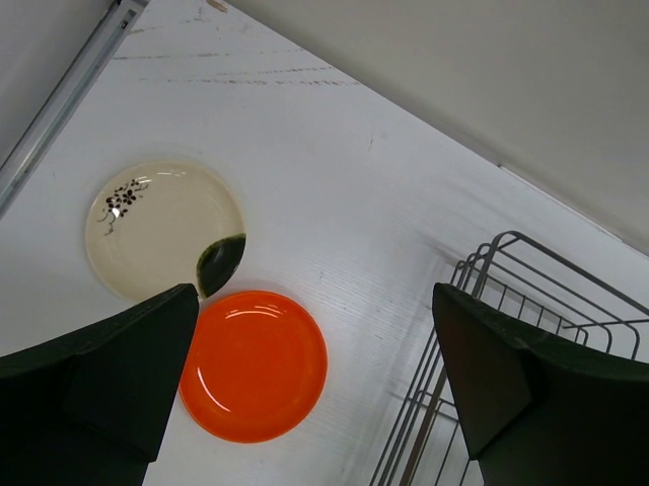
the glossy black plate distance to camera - Glossy black plate not visible
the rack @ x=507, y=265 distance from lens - 20.3 in
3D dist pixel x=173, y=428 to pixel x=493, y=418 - 14.8 in
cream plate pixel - x=161, y=228
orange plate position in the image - x=254, y=366
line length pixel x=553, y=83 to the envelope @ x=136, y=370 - Not found
